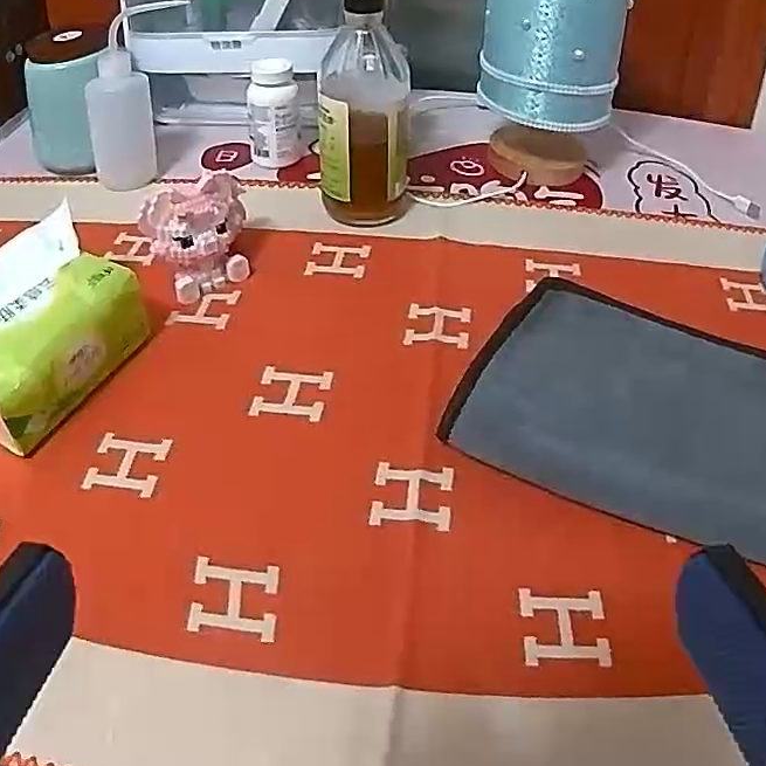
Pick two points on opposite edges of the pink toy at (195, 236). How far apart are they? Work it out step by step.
True size ≈ 7.5 cm
Endpoints: (156, 255), (244, 214)
Size in pixels = √((244 − 156)² + (255 − 214)²) = 97 px
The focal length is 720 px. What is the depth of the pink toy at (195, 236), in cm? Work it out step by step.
Distance from the camera = focal length × true size / size in pixels = 720 × 7.5 / 97 = 55.7 cm
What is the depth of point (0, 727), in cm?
8.1
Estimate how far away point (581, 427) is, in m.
0.435
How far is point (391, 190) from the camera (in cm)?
59.1
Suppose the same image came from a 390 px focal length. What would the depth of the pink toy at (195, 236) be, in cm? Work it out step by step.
Distance from the camera = focal length × true size / size in pixels = 390 × 7.5 / 97 = 30.2 cm
